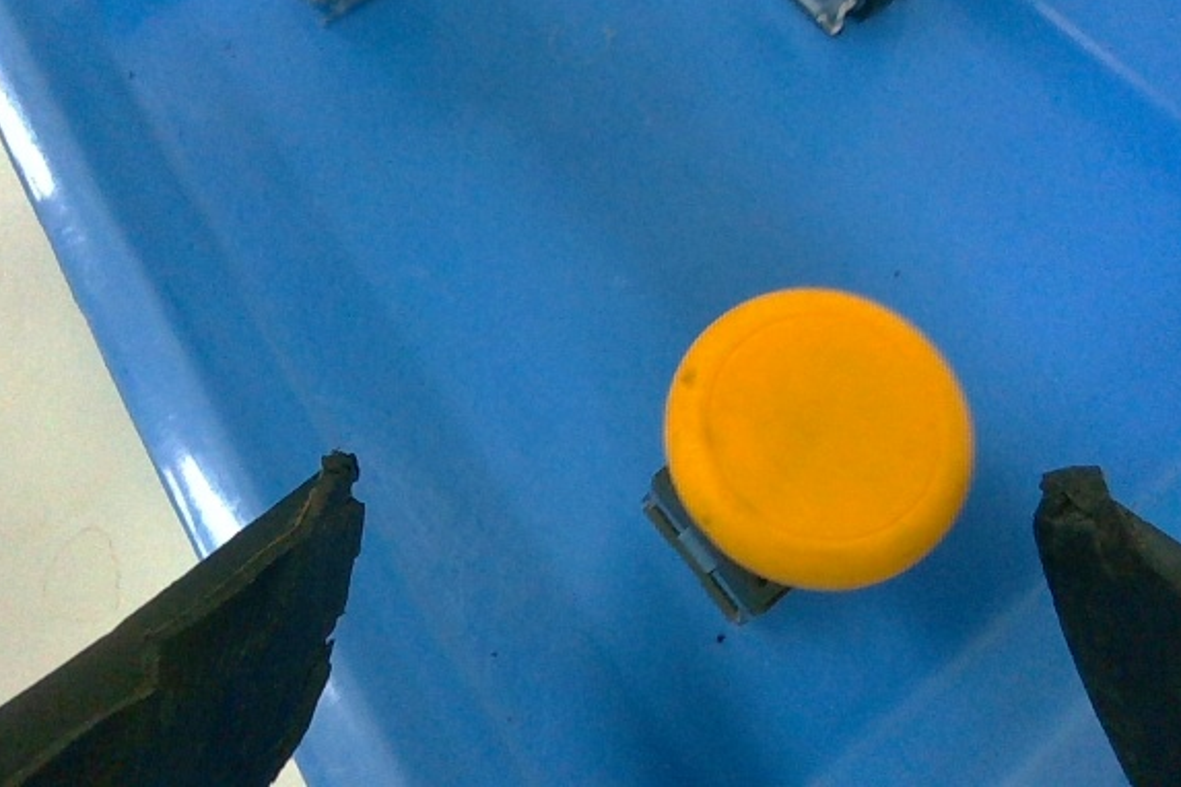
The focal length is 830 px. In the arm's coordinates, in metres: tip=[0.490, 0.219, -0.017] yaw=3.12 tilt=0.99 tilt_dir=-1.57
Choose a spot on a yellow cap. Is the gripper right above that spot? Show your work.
Yellow cap: pixel (817, 439)
Spot straight below the gripper: (688, 498)
Error right in the picture ~ 0.016 m
Error up in the picture ~ 0.006 m
Picture right, in the arm's axes = (cos(yaw), sin(yaw)) = (cos(3.12), sin(3.12)) = (-1.000, 0.022)
Picture up, in the arm's axes = (-sin(yaw), cos(yaw)) = (-0.022, -1.000)
Move = error right * picture right + error up * picture up = 0.016 * (-1.000, 0.022) + 0.006 * (-0.022, -1.000) = (-0.016, -0.006) m
Goal = tip + move = (0.490, 0.219) + (-0.016, -0.006) = (0.474, 0.213) m
Length of the move = sqrt((-0.016)**2 + (-0.006)**2) = 0.017 m
Lined up (within 0.02 m)? 0.017 < 0.02, so yes
